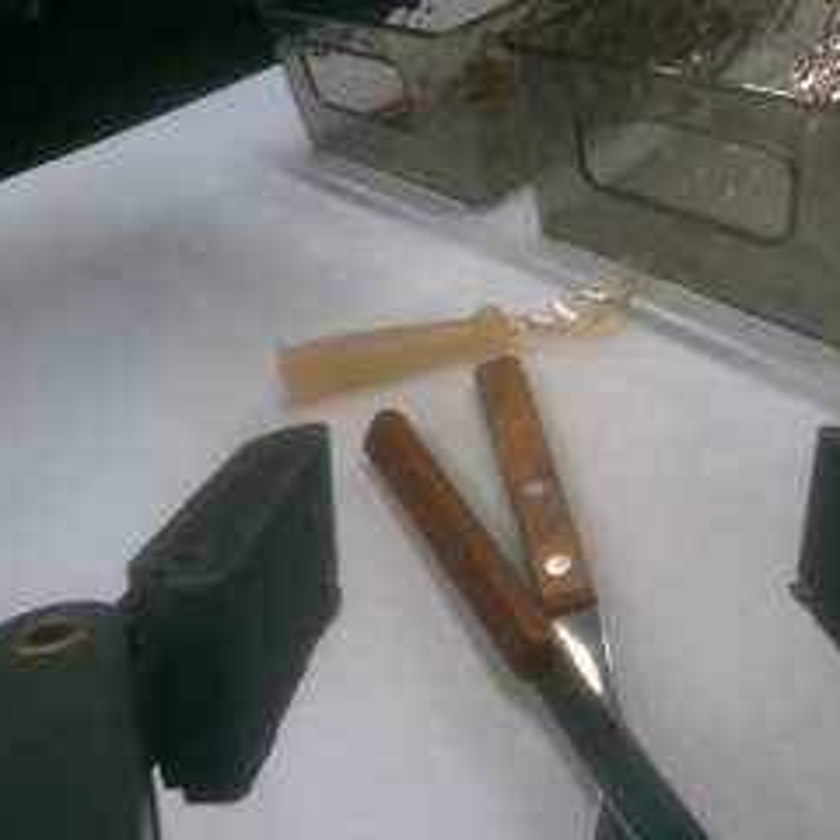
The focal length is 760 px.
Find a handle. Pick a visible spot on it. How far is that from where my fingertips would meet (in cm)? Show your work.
Where the fingertips would meet: pixel (559, 464), depth ~ 11.2 cm
Handle: pixel (334, 365), depth ~ 26.0 cm
Forward = object depth - fingertip depth = 26.0 - 11.2 = 14.8 cm
Right of the fingertips ~ -6.5 cm
Down from the fingertips ~ -2.5 cm
Distance = sqrt(forward**2 + right**2 + down**2) = sqrt(14.8**2 + (-6.5)**2 + (-2.5)**2) = 16.4 cm
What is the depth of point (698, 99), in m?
0.219
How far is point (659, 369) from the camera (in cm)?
24.7
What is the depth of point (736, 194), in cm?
23.1
